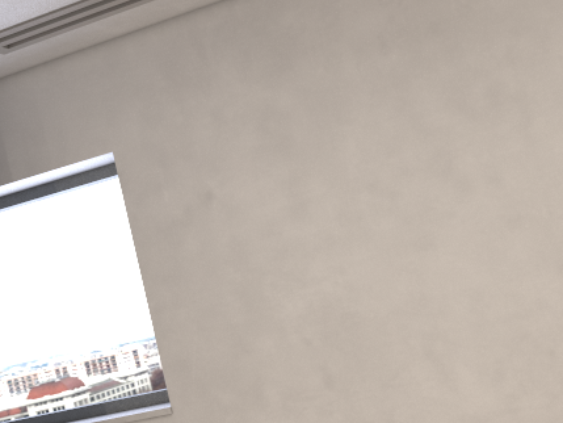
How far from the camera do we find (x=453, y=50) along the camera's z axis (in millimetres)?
5756

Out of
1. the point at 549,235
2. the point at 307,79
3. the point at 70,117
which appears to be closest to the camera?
the point at 549,235

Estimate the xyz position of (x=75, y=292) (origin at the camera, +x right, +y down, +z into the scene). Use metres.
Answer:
(-1.23, 0.48, 6.87)

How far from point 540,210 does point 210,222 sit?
1.66 m

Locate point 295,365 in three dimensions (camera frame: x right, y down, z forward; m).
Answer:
(0.07, 0.79, 6.00)

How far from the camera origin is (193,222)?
617cm

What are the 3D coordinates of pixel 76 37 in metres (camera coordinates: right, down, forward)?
(-1.07, -0.91, 6.09)

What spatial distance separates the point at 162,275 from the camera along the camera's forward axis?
6.23 metres

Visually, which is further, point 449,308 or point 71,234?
point 71,234

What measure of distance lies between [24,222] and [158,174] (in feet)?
3.91

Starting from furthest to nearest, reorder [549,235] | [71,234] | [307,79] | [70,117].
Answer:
[71,234]
[70,117]
[307,79]
[549,235]

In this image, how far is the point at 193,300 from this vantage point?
243 inches

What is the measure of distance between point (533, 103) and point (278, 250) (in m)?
1.43

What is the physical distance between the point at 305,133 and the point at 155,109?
0.84 m

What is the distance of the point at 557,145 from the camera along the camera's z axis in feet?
18.4

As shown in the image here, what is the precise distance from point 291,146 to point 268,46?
20.7 inches

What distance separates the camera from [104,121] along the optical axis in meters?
6.33

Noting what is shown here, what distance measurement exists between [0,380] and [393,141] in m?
2.91

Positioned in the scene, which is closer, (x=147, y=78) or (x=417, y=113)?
(x=417, y=113)

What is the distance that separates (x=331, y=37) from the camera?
5941 mm

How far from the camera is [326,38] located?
595cm

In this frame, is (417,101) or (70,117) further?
(70,117)

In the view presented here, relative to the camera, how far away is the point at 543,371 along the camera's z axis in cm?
562
